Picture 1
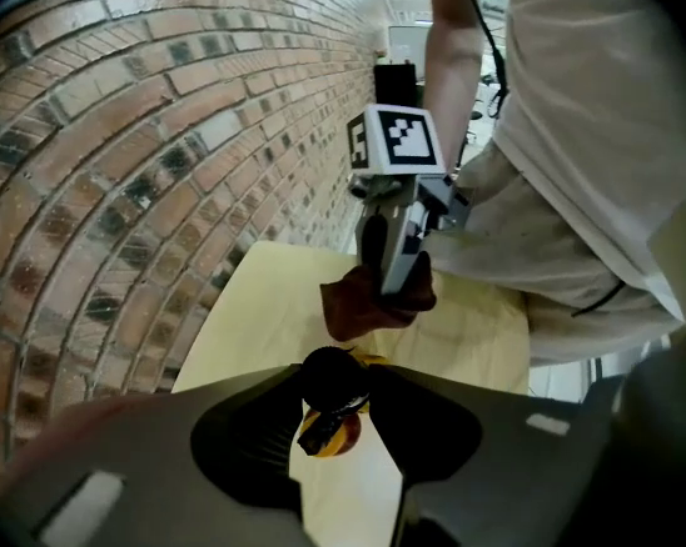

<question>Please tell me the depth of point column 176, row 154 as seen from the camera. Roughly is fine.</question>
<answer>Roughly 22cm.</answer>
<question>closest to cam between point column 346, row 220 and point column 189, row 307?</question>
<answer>Point column 189, row 307.</answer>
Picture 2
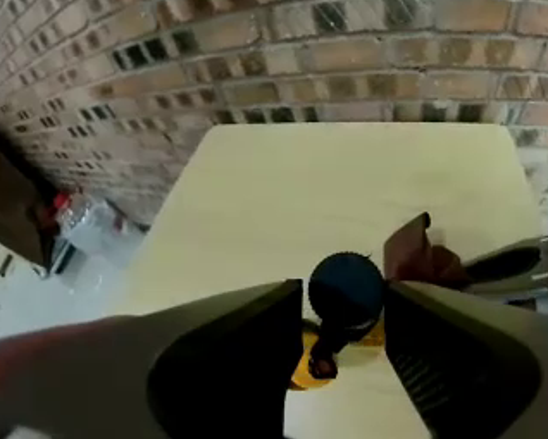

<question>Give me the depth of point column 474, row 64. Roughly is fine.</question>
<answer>Roughly 26cm.</answer>
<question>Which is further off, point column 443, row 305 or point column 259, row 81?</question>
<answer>Point column 259, row 81.</answer>
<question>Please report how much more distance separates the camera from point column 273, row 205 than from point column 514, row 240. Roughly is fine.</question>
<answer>Roughly 16cm.</answer>
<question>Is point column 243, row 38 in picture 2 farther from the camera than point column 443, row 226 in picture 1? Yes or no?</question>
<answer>Yes.</answer>
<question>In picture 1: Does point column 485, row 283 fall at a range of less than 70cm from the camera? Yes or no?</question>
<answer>Yes.</answer>
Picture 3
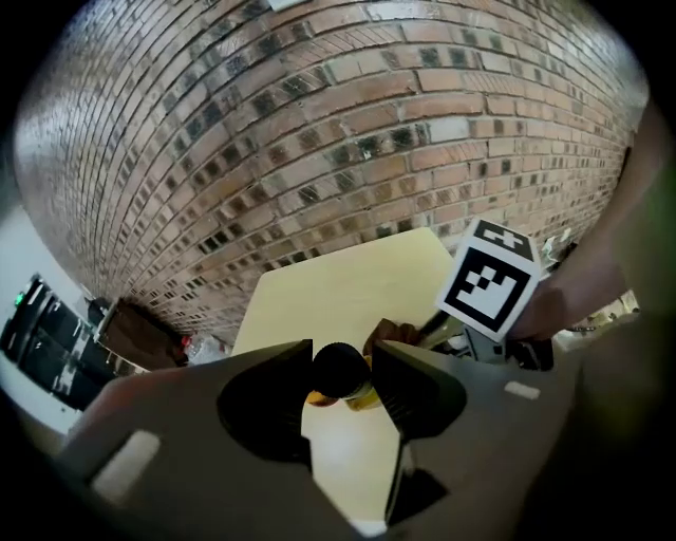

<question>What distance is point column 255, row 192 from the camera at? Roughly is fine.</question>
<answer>Roughly 37cm.</answer>
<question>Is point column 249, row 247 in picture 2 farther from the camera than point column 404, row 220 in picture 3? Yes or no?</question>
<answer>No.</answer>
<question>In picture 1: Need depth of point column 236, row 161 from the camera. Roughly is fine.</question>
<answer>Roughly 36cm.</answer>
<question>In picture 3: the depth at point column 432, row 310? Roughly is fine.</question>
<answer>Roughly 28cm.</answer>
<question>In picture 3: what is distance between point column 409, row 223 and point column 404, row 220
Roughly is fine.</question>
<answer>Roughly 2cm.</answer>
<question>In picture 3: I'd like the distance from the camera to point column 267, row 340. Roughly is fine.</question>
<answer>Roughly 36cm.</answer>
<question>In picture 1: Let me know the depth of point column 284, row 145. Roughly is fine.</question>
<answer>Roughly 50cm.</answer>
